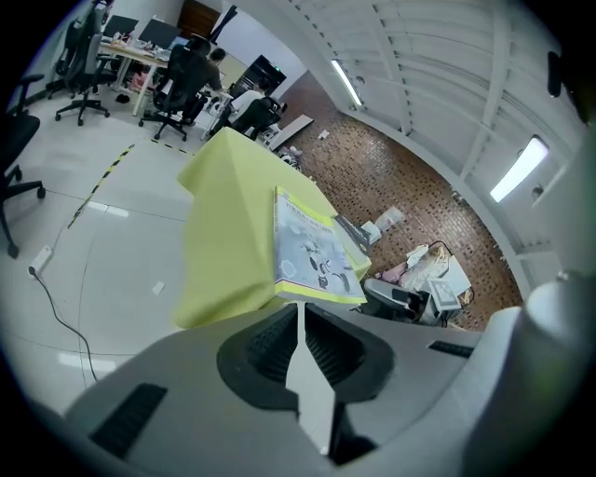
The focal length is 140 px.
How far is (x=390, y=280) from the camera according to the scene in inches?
71.35

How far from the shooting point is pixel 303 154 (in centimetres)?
395.6

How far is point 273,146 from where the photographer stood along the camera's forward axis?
14.052 ft

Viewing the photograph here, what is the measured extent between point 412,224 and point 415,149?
1630 mm

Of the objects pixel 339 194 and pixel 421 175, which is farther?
pixel 339 194

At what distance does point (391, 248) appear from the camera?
2262mm

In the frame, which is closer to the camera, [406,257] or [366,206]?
[406,257]

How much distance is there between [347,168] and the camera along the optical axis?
118.78 inches

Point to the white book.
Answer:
[312,251]

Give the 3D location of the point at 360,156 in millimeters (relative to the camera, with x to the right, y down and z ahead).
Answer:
(1412, -1858, 2853)

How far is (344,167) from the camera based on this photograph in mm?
3077

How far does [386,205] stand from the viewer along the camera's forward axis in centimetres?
240.7

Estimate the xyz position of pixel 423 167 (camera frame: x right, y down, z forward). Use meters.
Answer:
(2.380, -1.353, 2.031)

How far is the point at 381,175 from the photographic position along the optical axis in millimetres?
2534

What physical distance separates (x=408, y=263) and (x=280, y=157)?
12.246 ft

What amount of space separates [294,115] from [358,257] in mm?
6590

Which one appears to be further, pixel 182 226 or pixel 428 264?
pixel 428 264

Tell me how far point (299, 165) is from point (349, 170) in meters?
1.62
